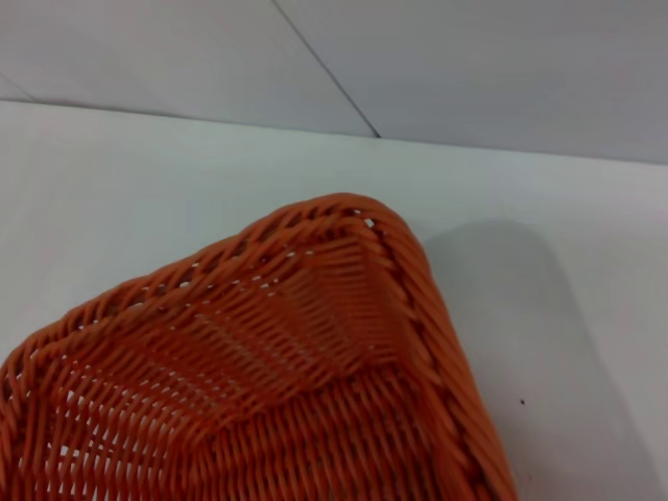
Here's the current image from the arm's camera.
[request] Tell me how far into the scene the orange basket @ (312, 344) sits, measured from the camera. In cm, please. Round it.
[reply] About 30 centimetres from the camera.
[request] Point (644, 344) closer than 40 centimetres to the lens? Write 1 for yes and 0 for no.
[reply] 1
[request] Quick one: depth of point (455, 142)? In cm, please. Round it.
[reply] It's 33 centimetres away.
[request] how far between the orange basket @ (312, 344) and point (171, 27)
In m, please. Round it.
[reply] I'd say 0.19 metres.
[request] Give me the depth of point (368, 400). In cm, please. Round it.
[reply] It's roughly 29 centimetres from the lens.
